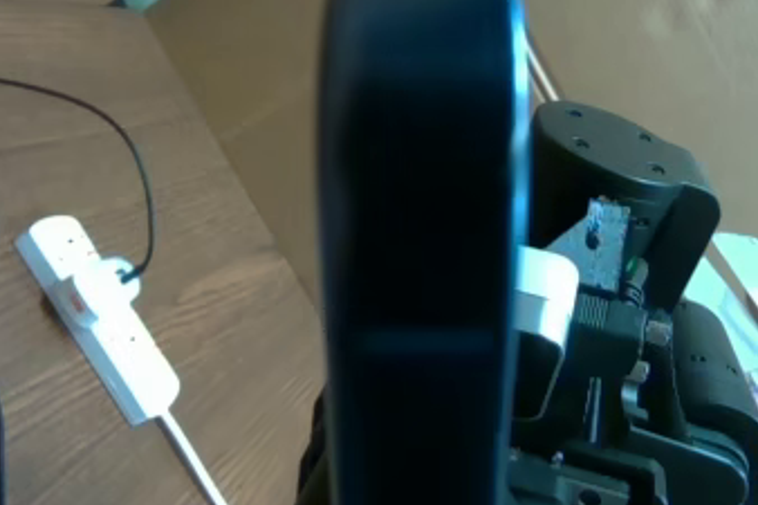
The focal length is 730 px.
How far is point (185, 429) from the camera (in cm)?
72.6
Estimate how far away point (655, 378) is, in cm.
27.3
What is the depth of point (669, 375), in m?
0.27
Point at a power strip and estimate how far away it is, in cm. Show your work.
Position in the image: (79, 277)
Edge pixels: (47, 218), (169, 406)
Size in pixels = √((169 − 47)² + (406 − 218)²) = 224 px
Real size ≈ 20.8 cm
Distance from the camera = focal length × real size / size in pixels = 730 × 20.8 / 224 = 67.8 cm
